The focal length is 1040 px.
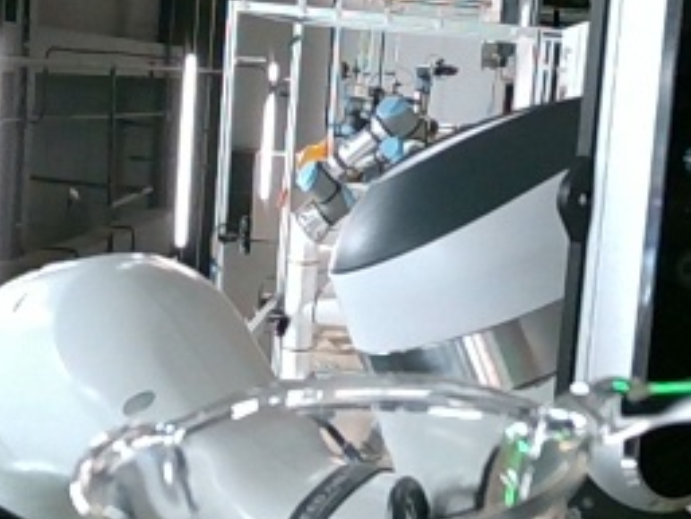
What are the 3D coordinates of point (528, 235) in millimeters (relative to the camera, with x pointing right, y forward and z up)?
(58, 324, 8)

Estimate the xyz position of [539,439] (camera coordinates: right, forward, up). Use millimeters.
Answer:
(25, 131, -23)

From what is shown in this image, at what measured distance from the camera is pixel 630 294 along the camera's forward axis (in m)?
0.228

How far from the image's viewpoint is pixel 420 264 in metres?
0.343

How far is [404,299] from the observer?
1.147ft

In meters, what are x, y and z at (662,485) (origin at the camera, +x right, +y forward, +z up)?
(0.070, 0.227, -0.050)

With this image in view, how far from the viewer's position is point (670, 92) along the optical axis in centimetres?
22.2

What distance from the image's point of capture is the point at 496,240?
32.9cm

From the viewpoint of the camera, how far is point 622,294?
23.1 centimetres

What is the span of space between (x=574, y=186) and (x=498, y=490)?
5.19 inches

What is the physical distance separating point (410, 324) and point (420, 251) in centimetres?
2.6

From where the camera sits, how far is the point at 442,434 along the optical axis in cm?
14.3

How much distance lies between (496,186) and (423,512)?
7.81 inches

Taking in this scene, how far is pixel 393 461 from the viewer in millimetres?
147

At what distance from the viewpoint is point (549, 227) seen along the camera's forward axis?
0.321m
